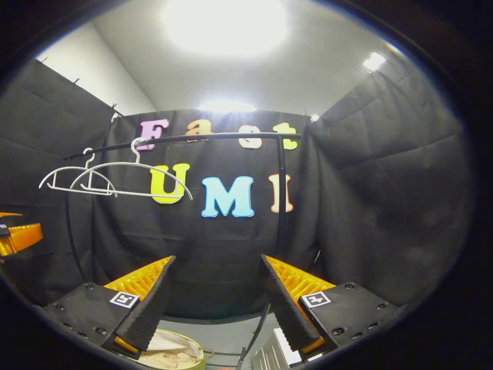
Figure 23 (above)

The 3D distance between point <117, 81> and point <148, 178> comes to 2033 millimeters.
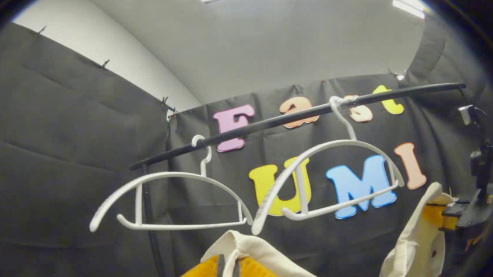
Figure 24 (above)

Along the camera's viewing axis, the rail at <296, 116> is 322 millimeters out.
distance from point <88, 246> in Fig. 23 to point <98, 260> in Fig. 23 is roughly 148 millimeters
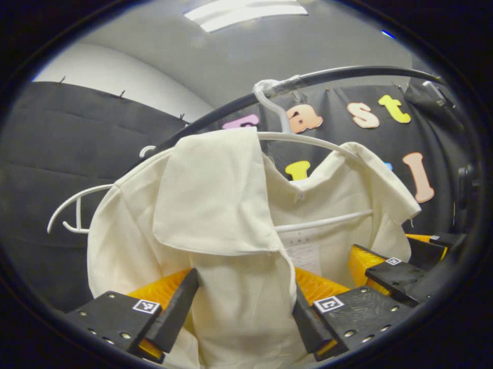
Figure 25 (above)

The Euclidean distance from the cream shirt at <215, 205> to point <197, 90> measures 2560 millimeters.
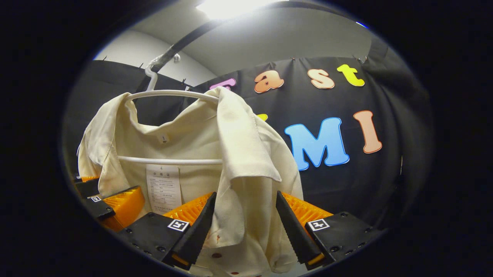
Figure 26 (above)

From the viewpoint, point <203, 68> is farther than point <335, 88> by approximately 1323 millimeters.
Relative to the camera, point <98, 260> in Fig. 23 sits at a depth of 679 millimeters.
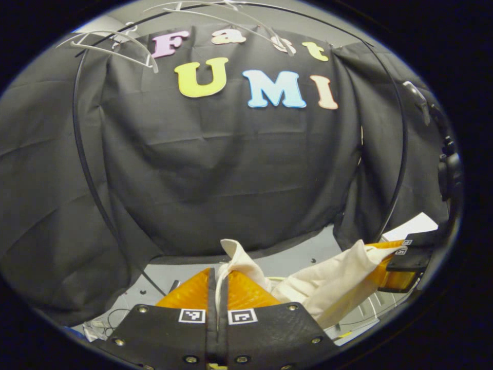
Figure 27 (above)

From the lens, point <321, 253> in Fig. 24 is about 665 millimeters away.
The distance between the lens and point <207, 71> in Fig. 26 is 2014 millimeters.
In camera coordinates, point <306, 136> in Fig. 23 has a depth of 1176 millimeters.
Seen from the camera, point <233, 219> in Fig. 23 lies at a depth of 958 millimeters.
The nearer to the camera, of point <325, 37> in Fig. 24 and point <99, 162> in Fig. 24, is point <99, 162> in Fig. 24.
